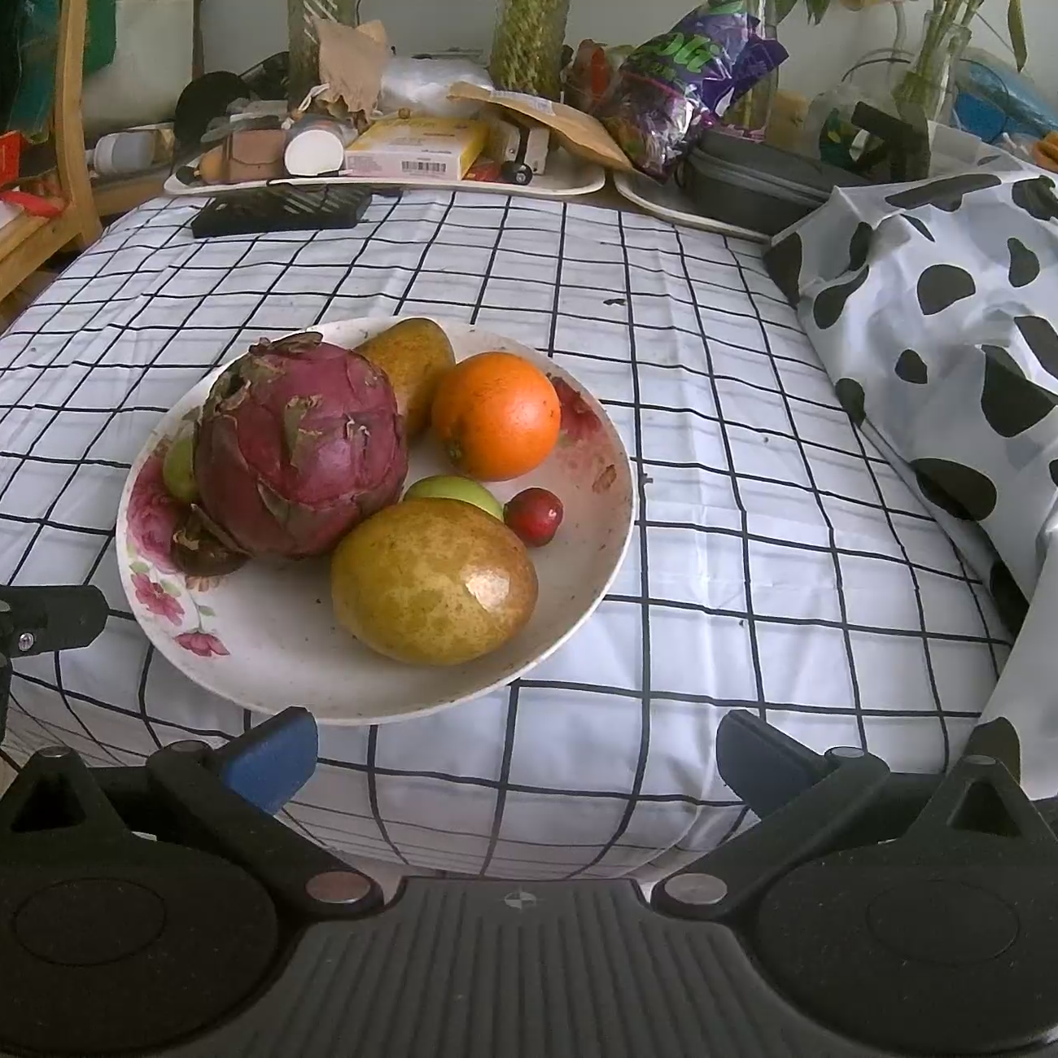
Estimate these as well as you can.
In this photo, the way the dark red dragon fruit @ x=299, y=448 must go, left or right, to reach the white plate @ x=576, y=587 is right.
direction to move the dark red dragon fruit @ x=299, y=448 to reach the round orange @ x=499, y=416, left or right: right
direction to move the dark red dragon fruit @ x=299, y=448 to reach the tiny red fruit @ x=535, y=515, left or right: right
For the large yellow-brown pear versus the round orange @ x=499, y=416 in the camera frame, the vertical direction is down.
